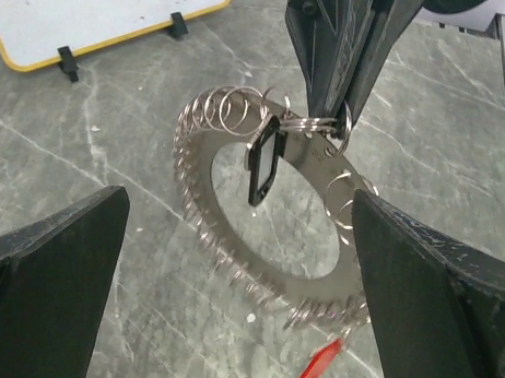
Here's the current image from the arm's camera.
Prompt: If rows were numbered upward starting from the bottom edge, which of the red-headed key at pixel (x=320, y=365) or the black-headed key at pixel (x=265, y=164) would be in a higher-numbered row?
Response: the black-headed key

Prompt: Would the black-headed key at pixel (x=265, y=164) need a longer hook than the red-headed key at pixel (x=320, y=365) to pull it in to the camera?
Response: no

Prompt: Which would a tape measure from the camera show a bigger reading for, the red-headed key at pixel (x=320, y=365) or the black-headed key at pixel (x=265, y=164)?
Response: the red-headed key

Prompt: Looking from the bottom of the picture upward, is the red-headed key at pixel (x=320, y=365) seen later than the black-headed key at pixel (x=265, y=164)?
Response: no

